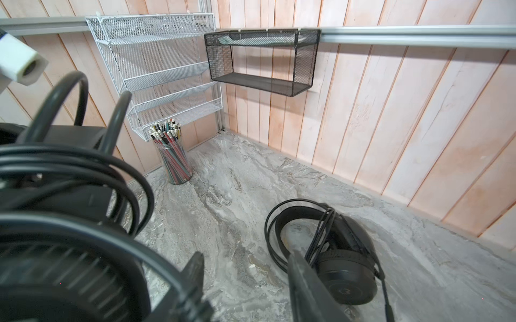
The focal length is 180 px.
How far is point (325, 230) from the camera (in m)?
0.358
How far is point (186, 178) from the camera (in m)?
0.611
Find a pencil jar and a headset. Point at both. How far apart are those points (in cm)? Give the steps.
Pencil jar: at (174, 159), depth: about 56.4 cm
Headset: at (341, 256), depth: about 30.5 cm
Difference in the image plane: about 41.1 cm
Depth difference = 56.4 - 30.5 = 25.9 cm
Straight-line distance = sqrt(difference in the image plane^2 + depth difference^2) = sqrt(41.1^2 + 25.9^2) = 48.6 cm
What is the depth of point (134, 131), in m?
0.621
